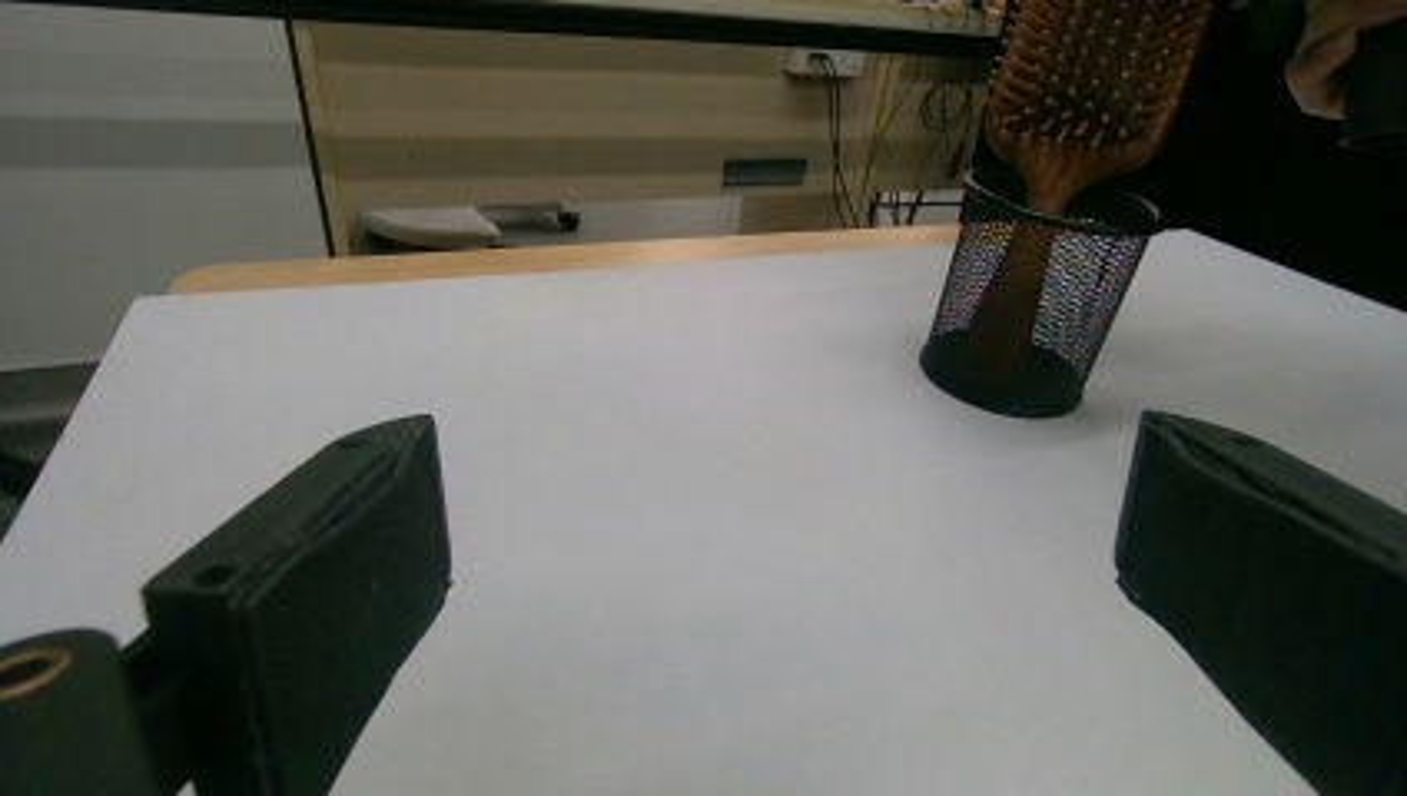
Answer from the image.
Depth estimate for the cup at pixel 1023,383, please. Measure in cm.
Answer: The depth of the cup at pixel 1023,383 is 34 cm.
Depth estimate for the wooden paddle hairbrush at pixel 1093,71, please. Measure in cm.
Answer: The depth of the wooden paddle hairbrush at pixel 1093,71 is 32 cm.
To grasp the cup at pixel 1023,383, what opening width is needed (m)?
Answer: To fit around the cup at pixel 1023,383, the fingers should spread 0.07 m.
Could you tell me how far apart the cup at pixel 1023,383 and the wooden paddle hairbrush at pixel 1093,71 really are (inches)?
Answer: The real-world distance between the cup at pixel 1023,383 and the wooden paddle hairbrush at pixel 1093,71 is approximately 6 in.
